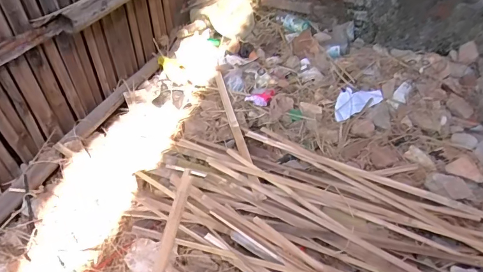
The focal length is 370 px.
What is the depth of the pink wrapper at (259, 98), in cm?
115.6
